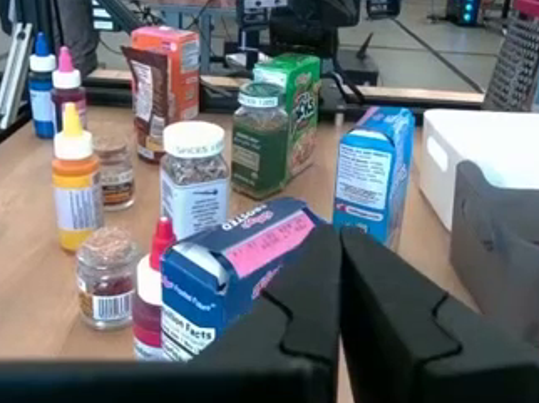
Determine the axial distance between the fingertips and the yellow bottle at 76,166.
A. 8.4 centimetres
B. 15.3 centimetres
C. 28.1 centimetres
C
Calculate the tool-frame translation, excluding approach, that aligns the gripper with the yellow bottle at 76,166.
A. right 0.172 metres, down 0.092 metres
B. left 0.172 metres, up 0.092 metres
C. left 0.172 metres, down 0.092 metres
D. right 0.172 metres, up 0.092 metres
C
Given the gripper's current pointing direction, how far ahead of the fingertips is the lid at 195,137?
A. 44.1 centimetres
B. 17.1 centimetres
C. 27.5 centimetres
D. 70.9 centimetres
C
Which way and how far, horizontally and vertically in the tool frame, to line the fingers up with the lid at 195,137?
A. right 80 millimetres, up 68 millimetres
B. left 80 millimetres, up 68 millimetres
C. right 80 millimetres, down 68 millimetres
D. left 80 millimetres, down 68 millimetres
D
